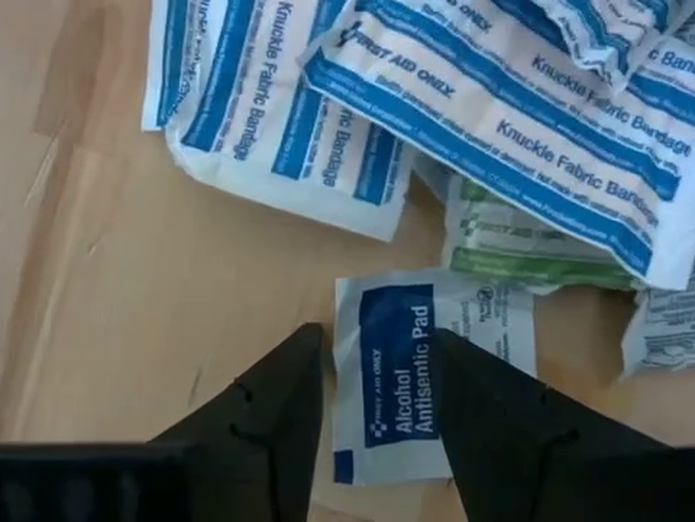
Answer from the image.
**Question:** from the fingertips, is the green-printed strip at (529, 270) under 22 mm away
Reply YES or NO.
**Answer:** NO

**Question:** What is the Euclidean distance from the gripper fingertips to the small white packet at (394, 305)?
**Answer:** Around 11 mm

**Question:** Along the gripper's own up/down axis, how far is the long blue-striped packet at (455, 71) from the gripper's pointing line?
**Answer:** 60 mm up

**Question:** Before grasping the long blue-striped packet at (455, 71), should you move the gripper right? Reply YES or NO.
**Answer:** YES

